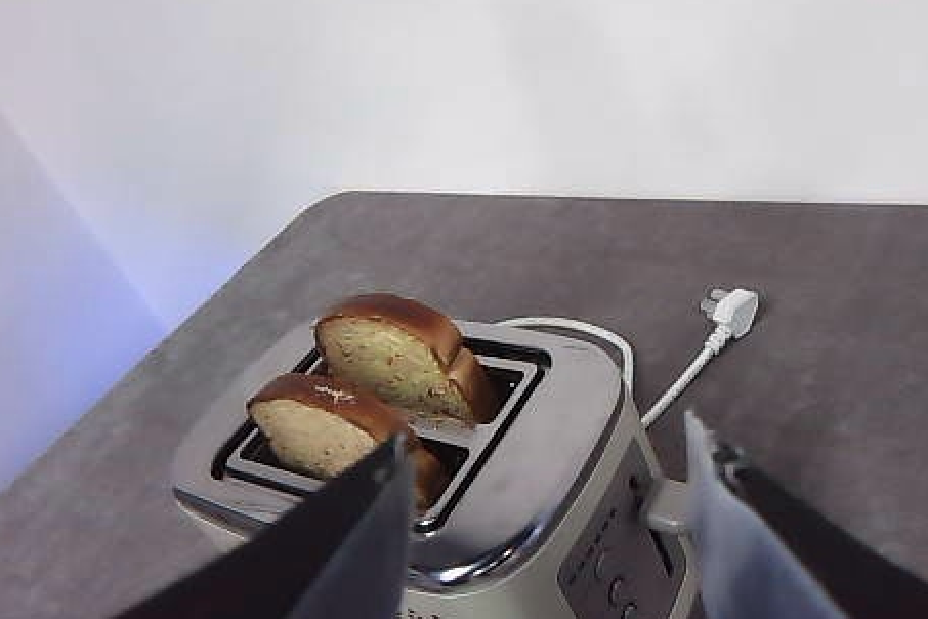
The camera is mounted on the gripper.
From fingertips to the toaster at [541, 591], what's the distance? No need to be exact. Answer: 0.30 meters.
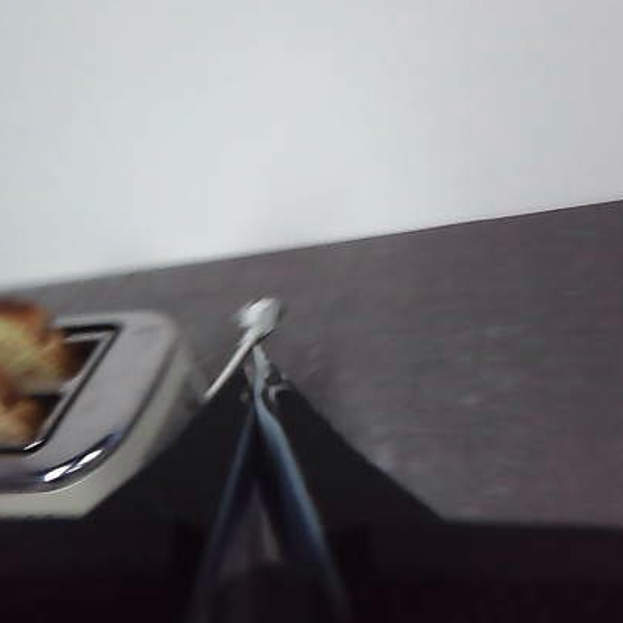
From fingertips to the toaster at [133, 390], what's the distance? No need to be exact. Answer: 0.31 meters.
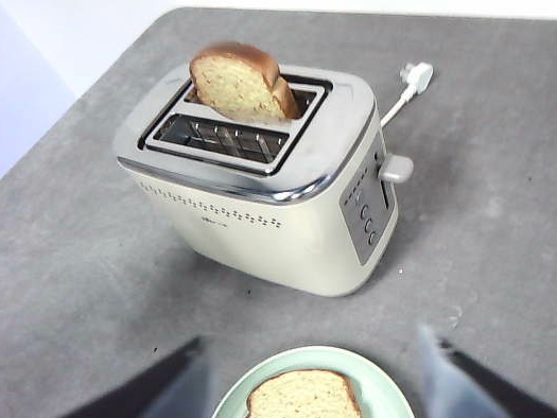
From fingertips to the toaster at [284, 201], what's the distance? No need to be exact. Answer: 0.26 meters.
